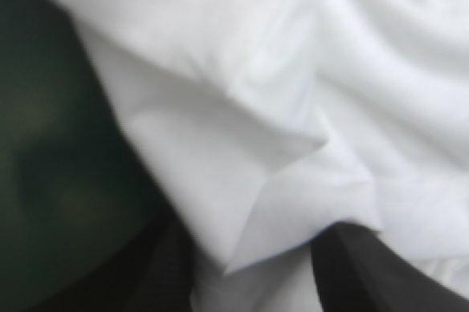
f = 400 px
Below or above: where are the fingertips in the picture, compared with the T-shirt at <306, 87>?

Below

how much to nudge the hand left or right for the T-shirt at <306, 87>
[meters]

Right 0.013 meters

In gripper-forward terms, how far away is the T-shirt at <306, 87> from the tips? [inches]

0.2 inches

